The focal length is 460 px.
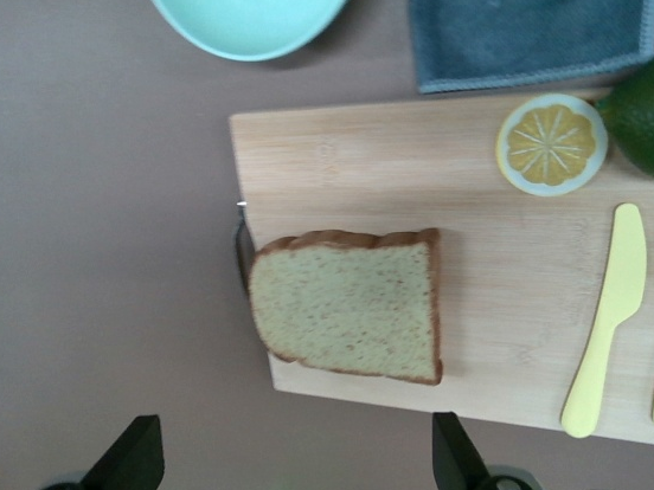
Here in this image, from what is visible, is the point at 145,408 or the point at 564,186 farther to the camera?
the point at 145,408

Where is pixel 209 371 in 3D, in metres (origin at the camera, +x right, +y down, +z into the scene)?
(-0.113, 0.121, 0.436)

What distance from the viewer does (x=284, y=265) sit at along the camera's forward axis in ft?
1.089

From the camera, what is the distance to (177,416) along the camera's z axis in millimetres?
478

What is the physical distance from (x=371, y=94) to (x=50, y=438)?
587 mm

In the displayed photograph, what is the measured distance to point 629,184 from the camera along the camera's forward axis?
0.850 ft

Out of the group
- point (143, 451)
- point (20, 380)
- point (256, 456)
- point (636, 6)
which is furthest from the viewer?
point (20, 380)

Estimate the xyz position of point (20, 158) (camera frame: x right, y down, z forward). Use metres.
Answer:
(-0.273, -0.078, 0.408)

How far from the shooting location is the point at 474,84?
26.8cm

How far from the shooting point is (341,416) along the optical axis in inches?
15.90

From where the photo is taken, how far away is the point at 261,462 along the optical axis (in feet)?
1.524

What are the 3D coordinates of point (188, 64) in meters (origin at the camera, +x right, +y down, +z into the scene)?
(-0.098, -0.128, 0.326)

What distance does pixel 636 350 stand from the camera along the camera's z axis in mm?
292

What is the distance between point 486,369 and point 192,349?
264 millimetres

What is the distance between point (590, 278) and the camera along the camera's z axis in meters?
0.285

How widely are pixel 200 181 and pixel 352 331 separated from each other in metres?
0.165

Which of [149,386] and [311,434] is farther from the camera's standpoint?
[149,386]

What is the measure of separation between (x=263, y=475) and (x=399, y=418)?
7.09 inches

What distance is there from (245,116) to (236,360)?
0.222 metres

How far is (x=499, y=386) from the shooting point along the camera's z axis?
0.334 metres

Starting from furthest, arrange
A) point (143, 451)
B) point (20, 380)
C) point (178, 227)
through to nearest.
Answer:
point (20, 380) > point (178, 227) > point (143, 451)

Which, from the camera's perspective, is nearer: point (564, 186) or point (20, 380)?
point (564, 186)
